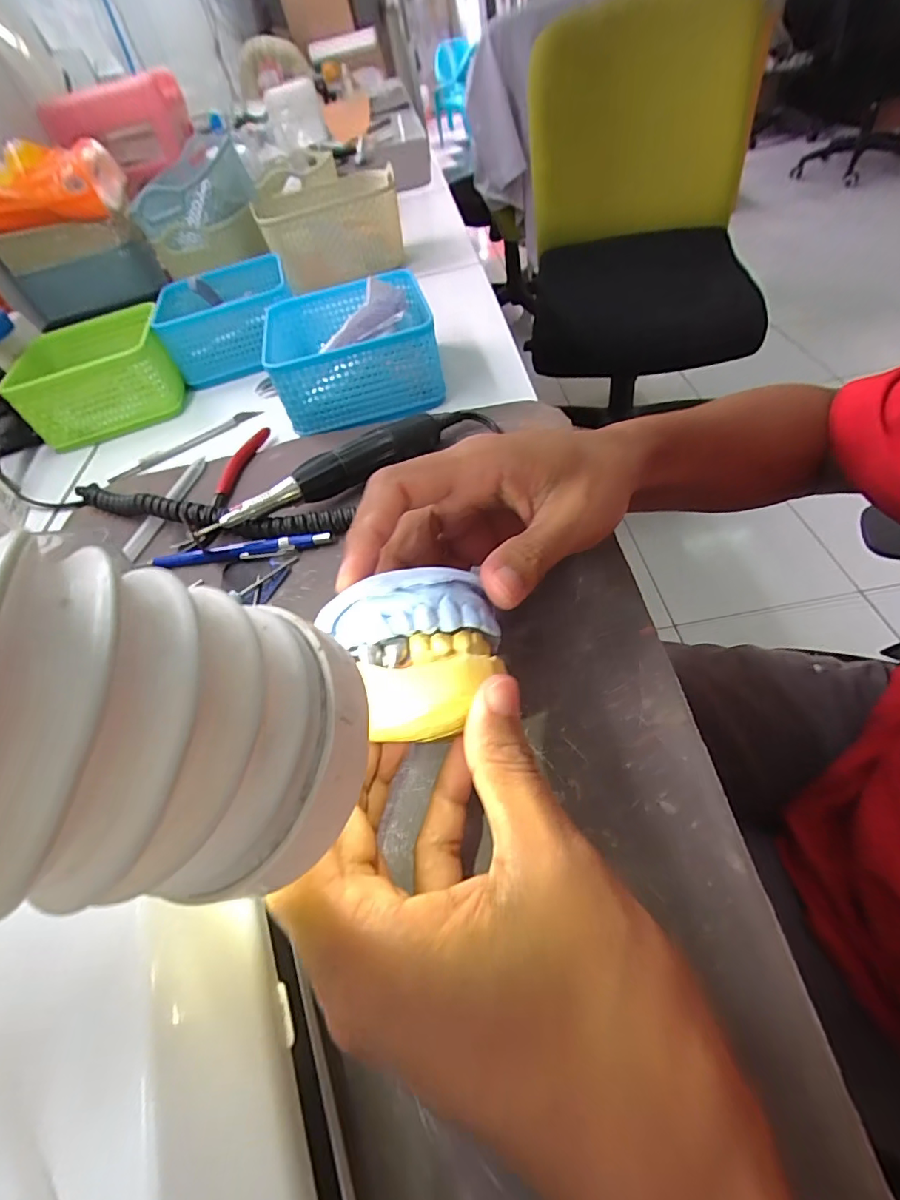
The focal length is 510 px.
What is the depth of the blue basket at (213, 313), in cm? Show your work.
Edges: (155, 333), (291, 293)
True size ≈ 14.7 cm
Size in the image = √((291 − 155)² + (333 − 293)²) = 142 px
Depth = focal length × true size ÷ size in the image = 510 × 14.7 ÷ 142 = 52.8 cm
